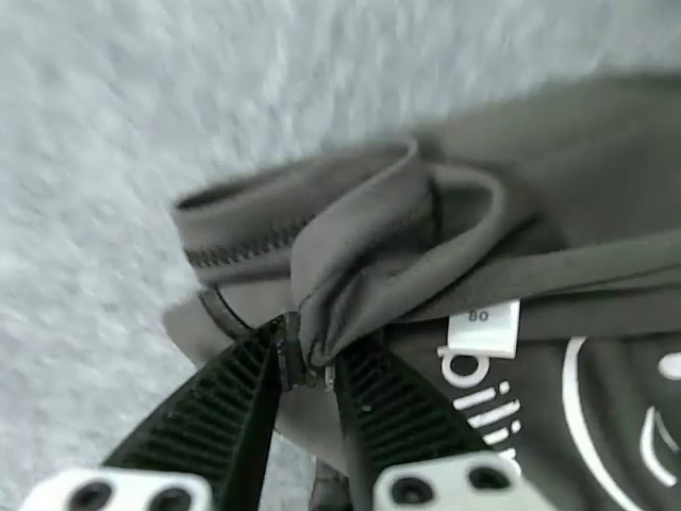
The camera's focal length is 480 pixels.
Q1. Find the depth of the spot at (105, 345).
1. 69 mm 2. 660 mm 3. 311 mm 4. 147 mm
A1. 4. 147 mm

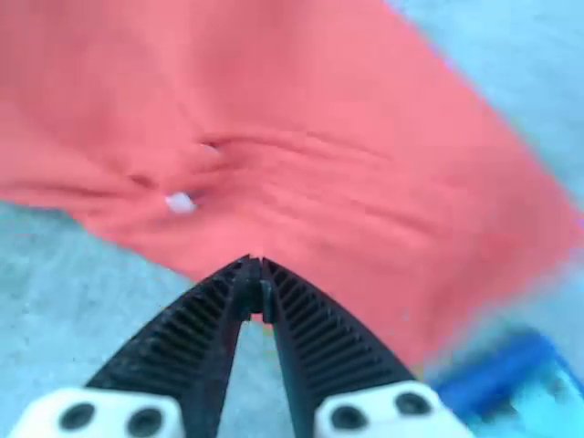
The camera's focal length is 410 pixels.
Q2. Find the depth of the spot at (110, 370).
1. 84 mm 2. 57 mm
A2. 1. 84 mm

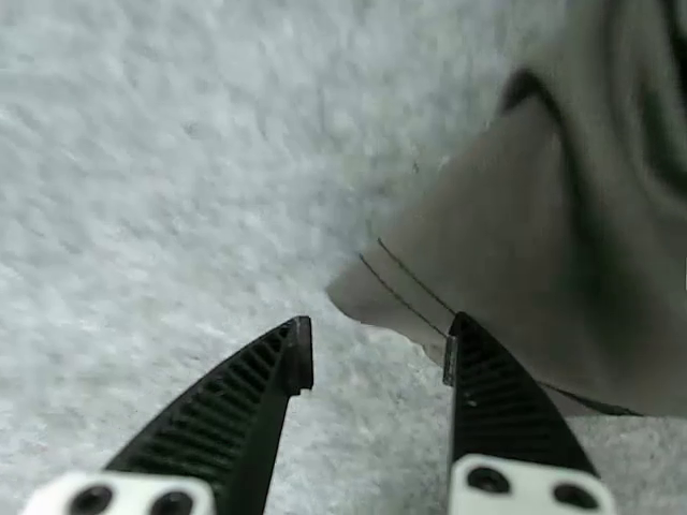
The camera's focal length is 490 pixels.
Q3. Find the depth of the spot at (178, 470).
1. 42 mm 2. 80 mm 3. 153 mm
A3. 2. 80 mm

